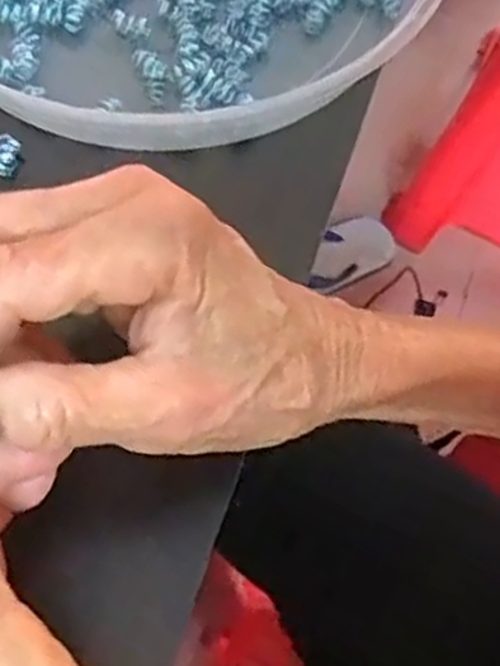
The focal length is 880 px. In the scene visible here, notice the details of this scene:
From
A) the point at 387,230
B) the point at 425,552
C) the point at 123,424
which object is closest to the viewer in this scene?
the point at 123,424

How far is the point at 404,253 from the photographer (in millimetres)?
1192

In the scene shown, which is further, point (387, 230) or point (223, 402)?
point (387, 230)

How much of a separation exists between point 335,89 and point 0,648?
0.728 ft

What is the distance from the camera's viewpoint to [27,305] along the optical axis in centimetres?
20.5

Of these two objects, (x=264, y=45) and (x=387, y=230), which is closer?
(x=264, y=45)

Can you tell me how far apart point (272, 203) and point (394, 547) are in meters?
0.30

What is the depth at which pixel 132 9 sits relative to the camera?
0.34 metres

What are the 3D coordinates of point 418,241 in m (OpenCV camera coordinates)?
(0.223, -0.123, 1.180)

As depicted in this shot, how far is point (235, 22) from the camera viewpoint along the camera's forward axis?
34.7 centimetres

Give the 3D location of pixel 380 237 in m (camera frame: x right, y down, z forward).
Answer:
(0.176, -0.131, 1.202)

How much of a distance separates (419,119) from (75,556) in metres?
1.00

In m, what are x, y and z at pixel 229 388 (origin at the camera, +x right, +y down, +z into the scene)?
(-0.005, 0.014, 0.224)

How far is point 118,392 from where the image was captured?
217 millimetres

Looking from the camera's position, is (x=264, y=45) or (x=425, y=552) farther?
(x=425, y=552)

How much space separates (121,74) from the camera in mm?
342

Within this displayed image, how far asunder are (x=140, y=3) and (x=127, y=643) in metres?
0.25

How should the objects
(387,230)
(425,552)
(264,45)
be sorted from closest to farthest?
1. (264,45)
2. (425,552)
3. (387,230)

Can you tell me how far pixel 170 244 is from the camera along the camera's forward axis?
21.4 centimetres

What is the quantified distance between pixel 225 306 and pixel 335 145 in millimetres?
137

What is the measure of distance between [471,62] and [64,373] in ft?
4.29

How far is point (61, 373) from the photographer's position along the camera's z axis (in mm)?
213

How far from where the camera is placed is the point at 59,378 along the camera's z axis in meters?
0.21
